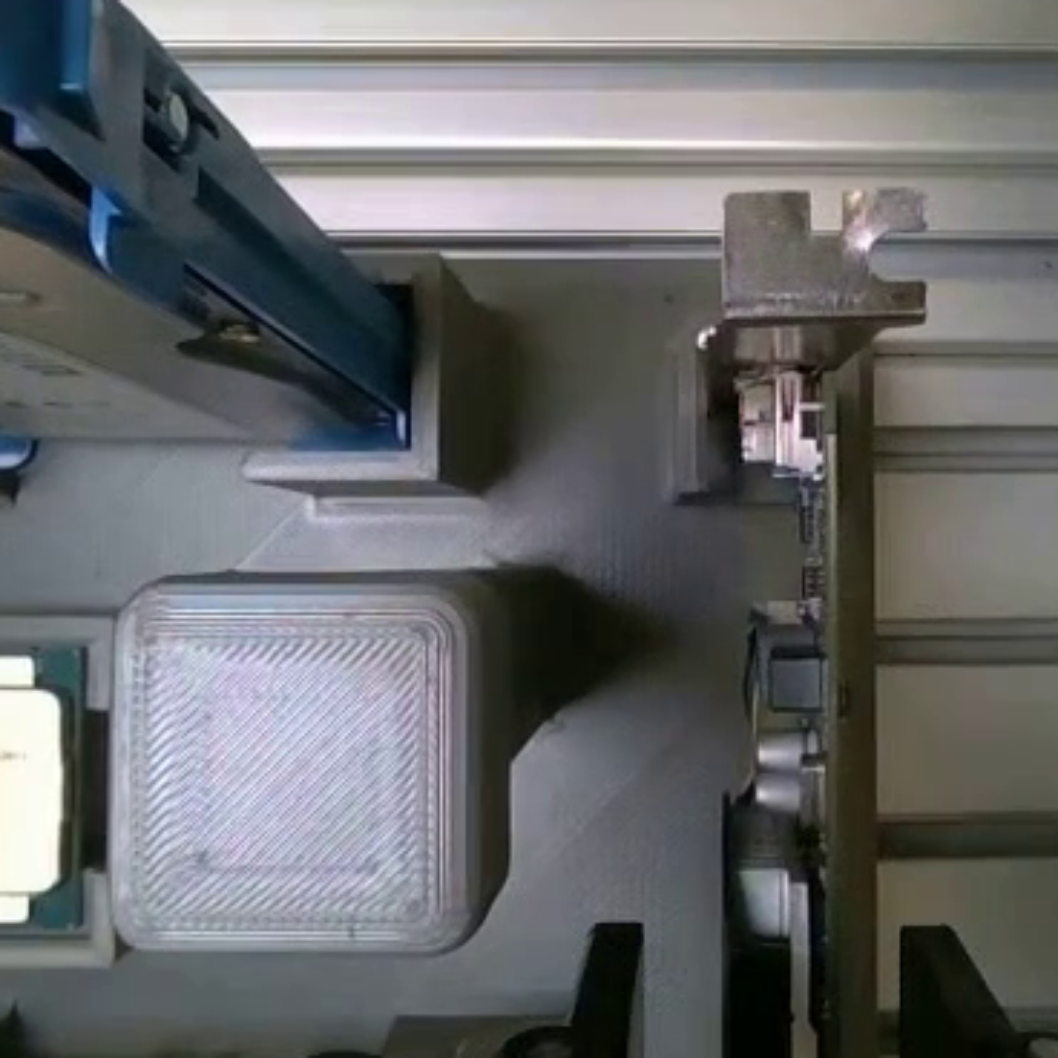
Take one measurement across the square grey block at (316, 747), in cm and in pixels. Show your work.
True size ≈ 2.8 cm
Endpoints: (316, 576), (316, 950)
Size in the image = 950 − 576 = 374 px
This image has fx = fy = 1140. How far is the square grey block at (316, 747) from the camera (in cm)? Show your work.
Depth = focal length × true size / size in the image = 1140 × 2.8 / 374 = 8.5 cm
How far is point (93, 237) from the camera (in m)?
0.094
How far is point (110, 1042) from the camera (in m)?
0.218
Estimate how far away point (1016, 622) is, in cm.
23.2
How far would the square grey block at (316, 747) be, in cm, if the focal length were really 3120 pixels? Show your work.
Depth = focal length × true size / size in the image = 3120 × 2.8 / 374 = 23.4 cm
